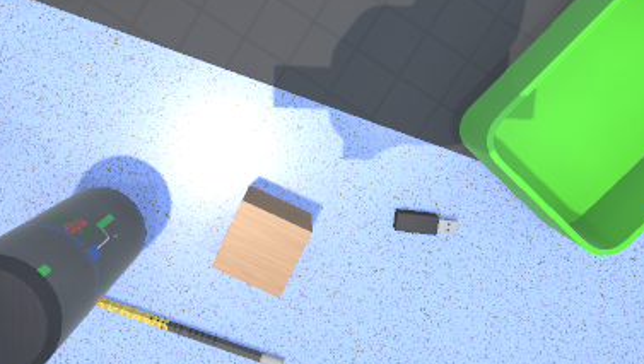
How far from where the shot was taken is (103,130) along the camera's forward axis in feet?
1.129

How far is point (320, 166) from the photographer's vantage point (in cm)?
35.2

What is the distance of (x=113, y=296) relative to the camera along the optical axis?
364 mm

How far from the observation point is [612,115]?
1.145 feet

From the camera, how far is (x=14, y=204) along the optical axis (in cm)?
35.1

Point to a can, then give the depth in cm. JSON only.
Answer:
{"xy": [33, 284], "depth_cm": 22.3}

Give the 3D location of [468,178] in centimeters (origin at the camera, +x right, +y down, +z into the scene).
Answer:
(8.7, -0.2, 35.7)

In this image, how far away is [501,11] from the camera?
33.9 cm

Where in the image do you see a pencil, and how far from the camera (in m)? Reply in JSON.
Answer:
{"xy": [192, 334], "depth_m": 0.364}

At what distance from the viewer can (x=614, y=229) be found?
1.068ft

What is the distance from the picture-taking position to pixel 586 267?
0.370 m

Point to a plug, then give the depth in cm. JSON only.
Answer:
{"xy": [422, 223], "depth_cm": 35.0}

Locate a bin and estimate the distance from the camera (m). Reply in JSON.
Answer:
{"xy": [634, 94], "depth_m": 0.347}

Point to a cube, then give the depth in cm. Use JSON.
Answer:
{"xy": [263, 241], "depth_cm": 31.8}
